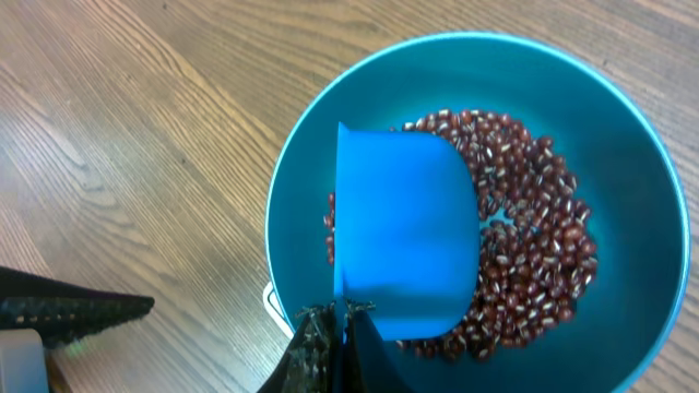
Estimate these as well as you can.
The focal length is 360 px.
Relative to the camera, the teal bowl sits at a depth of 13.9 cm.
